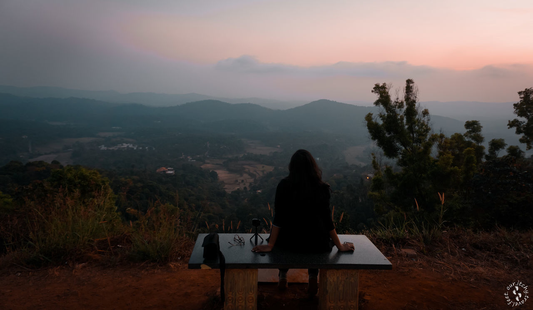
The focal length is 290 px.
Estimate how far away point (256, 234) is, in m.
2.55
